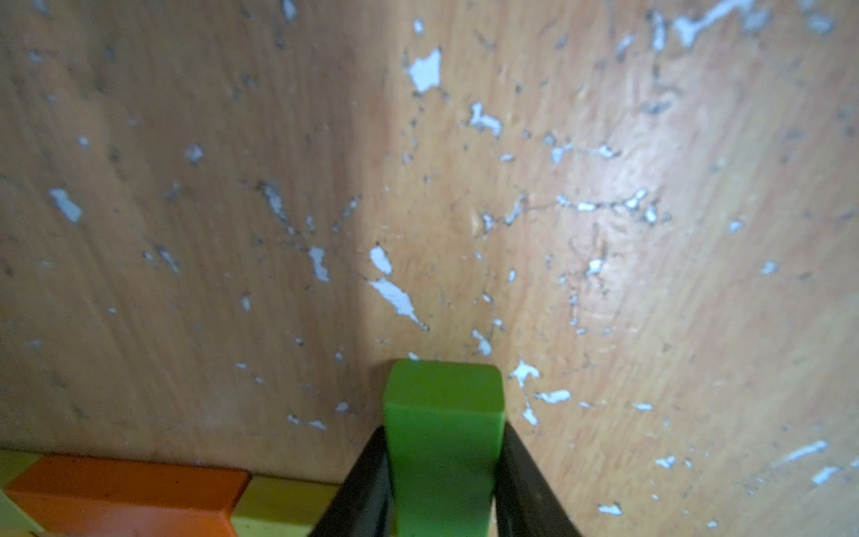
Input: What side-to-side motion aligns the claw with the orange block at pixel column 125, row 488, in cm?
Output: left 11.1 centimetres
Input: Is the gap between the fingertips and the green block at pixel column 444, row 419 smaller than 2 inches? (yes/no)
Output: yes
